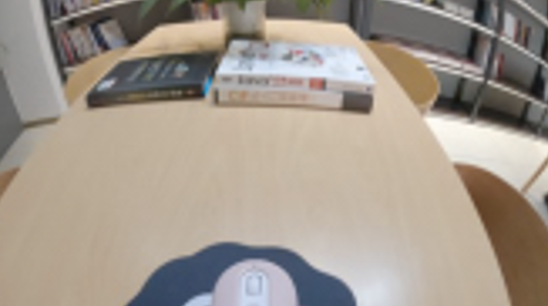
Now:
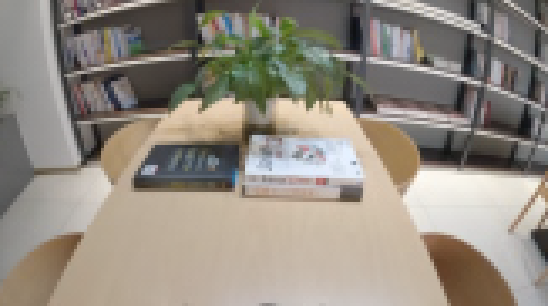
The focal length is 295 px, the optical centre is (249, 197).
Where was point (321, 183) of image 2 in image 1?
[316, 86]
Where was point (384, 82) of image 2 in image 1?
[392, 21]
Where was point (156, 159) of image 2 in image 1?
[116, 74]
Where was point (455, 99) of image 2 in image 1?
[467, 46]
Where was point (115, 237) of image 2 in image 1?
[54, 161]
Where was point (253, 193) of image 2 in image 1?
[228, 99]
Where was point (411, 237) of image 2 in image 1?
[441, 162]
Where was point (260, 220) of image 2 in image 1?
[233, 130]
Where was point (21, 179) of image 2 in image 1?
[10, 135]
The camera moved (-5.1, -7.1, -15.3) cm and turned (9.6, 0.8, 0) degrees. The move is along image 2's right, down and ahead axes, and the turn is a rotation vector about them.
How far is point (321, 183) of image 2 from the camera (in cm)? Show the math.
Match in image 1: (316, 86)
Lens distortion: too large to triangulate
Depth ≈ 62.3 cm
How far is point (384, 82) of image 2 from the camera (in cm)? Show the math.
Match in image 1: (392, 21)
Lens distortion: too large to triangulate
Depth ≈ 206.7 cm
